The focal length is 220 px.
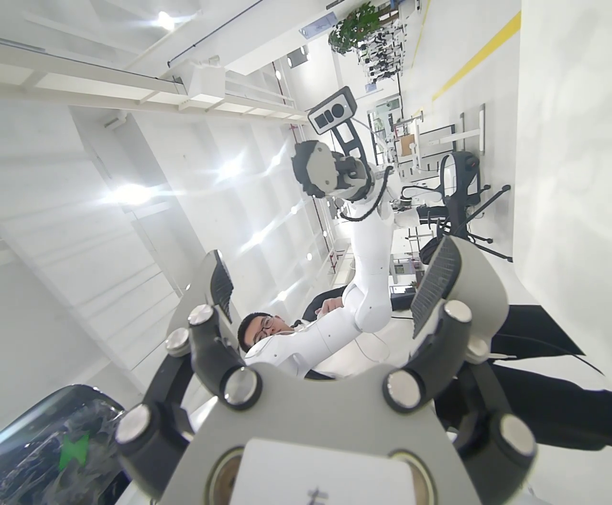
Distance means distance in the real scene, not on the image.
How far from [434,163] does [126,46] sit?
536.6 centimetres

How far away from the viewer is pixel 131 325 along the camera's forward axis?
3.689 meters

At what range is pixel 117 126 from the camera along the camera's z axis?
3788 millimetres

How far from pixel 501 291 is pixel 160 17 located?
633.0 centimetres

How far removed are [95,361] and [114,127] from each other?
12.936 ft

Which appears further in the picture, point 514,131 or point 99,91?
point 99,91

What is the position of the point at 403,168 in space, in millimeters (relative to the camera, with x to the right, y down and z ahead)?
(1141, -979, 3055)

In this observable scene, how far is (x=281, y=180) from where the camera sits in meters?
6.507

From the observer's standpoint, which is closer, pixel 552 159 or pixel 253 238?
pixel 552 159

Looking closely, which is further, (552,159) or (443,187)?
(443,187)

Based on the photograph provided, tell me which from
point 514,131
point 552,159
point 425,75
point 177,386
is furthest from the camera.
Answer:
point 425,75

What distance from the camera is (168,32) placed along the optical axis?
4.142 m

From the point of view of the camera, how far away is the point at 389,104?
20.286ft

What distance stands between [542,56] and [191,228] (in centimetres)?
504.5

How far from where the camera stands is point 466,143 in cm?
261.9

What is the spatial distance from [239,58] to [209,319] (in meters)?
5.980

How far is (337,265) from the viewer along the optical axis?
7.667m

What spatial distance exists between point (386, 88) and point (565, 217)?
7308 millimetres

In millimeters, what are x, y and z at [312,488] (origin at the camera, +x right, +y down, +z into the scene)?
(-2, 52, 44)

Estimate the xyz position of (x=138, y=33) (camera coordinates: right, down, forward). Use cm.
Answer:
(-324.3, -354.5, 370.3)

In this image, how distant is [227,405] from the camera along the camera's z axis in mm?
56

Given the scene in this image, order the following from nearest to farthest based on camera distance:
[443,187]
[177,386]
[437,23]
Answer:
[177,386] → [443,187] → [437,23]

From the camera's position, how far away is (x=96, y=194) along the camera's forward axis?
3.466 meters
